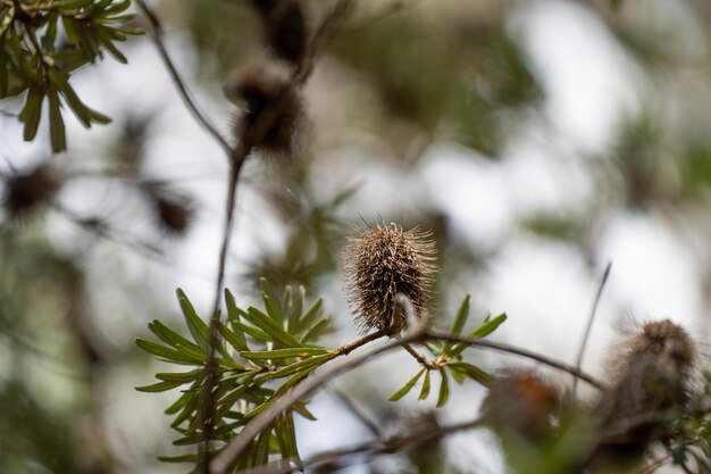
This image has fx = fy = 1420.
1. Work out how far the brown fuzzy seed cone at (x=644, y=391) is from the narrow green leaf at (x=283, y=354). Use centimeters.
17.0
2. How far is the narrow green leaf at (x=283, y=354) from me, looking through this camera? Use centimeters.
65.9
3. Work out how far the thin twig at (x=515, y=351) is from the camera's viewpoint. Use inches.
22.6
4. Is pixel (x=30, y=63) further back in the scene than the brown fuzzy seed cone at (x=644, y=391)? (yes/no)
yes
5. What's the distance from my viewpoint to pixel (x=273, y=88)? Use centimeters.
84.1
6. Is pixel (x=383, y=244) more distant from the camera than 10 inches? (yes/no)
yes
